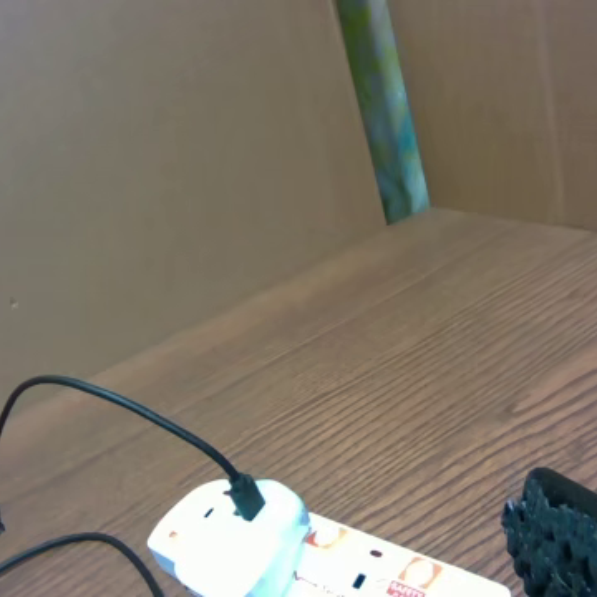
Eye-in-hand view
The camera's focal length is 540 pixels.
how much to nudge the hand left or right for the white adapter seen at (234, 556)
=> left 13 mm
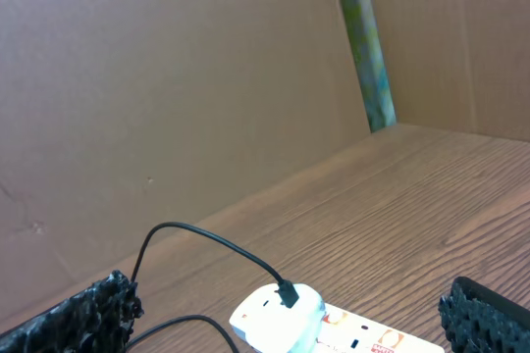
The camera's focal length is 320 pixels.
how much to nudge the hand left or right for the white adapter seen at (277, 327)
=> left 16 mm
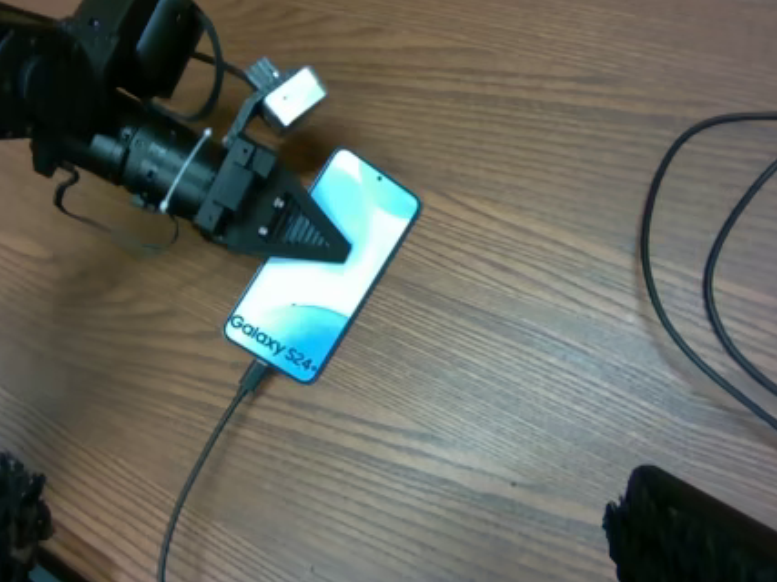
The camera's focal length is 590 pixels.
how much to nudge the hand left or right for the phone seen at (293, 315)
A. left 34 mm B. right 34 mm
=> A.
